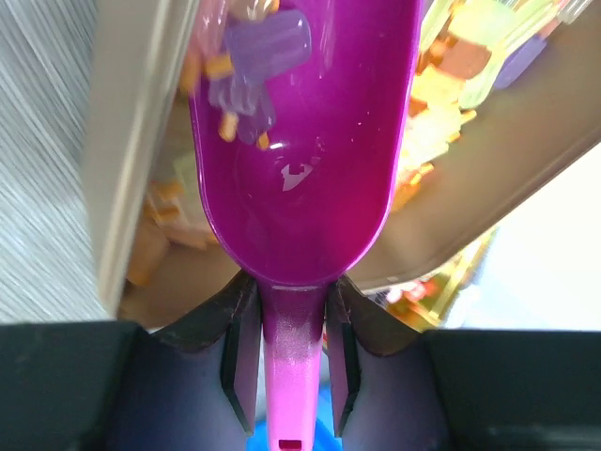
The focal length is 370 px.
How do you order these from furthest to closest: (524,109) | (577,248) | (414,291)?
(577,248), (414,291), (524,109)

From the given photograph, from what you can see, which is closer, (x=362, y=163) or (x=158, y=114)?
(x=158, y=114)

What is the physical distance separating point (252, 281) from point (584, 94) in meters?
0.18

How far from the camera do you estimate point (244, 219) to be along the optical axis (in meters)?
0.12

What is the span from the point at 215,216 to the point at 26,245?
83 millimetres

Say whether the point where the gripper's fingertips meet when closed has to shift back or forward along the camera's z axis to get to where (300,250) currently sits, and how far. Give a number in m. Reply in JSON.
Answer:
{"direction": "back", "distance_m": 0.029}

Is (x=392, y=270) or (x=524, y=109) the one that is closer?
(x=524, y=109)

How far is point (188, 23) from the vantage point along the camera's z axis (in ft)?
0.26

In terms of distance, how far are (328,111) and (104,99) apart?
7.0 centimetres

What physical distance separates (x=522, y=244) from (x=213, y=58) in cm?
59.1

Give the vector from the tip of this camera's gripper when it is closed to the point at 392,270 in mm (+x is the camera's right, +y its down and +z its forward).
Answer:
(61, 11, 85)

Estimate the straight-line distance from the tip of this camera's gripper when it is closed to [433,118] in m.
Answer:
0.11

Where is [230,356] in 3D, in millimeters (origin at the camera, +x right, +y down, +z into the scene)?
(-15, 27, 76)

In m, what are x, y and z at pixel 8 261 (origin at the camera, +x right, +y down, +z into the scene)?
(-0.110, 0.014, 0.137)

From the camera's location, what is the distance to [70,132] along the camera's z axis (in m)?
0.13

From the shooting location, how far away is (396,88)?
10.5cm

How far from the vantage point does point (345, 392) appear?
0.08m

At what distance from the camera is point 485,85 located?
0.18 metres

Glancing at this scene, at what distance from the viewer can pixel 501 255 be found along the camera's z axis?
0.60 meters

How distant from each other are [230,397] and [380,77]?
0.10 metres

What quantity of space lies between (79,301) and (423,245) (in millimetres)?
192

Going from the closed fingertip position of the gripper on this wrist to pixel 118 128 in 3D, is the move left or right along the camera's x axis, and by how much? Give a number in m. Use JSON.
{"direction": "left", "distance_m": 0.048}

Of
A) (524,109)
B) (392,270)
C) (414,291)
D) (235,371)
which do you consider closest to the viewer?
(235,371)

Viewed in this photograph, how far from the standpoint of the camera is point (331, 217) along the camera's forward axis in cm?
12.4

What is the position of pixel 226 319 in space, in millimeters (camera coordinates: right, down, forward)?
(-17, 22, 85)

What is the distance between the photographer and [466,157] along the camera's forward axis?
218 mm

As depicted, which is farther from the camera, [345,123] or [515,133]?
[515,133]
